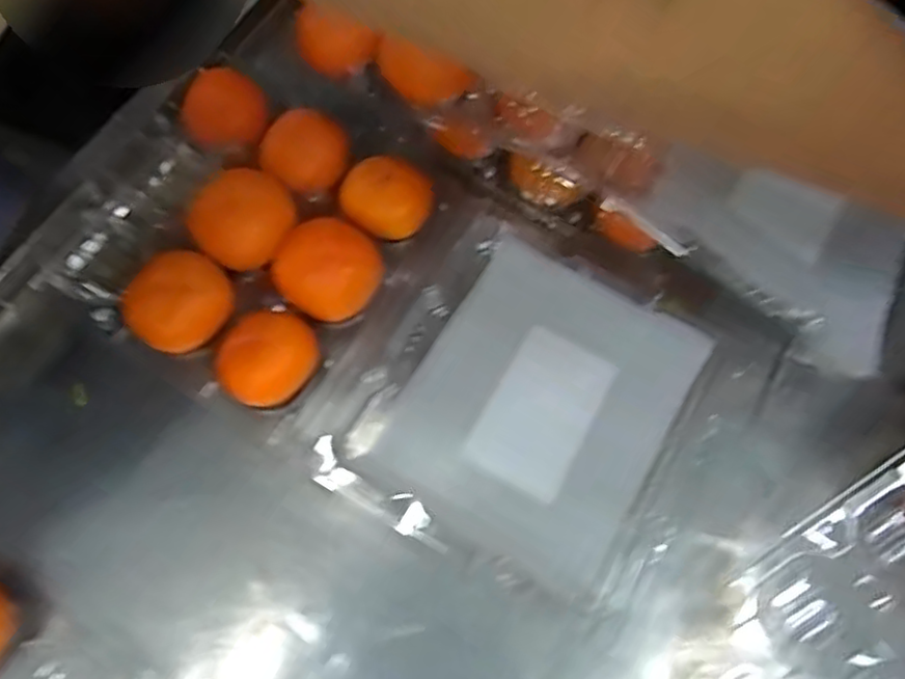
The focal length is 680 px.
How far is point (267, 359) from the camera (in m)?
0.368
